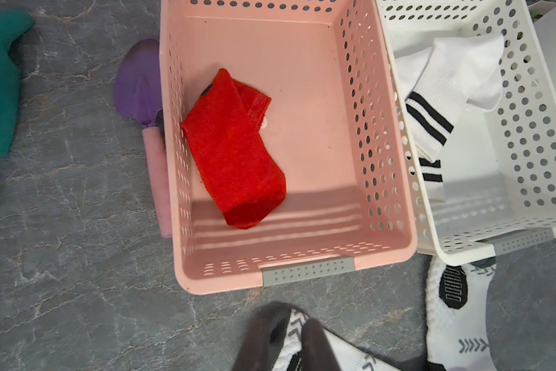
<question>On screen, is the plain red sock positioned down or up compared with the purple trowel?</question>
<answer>down</answer>
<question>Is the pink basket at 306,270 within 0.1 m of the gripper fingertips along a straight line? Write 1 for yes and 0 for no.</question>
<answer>0</answer>
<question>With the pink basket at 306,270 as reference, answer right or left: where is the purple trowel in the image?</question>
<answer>left</answer>
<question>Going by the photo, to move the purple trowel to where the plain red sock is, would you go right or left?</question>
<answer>right</answer>
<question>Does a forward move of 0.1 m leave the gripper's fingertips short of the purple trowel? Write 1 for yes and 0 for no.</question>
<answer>1</answer>
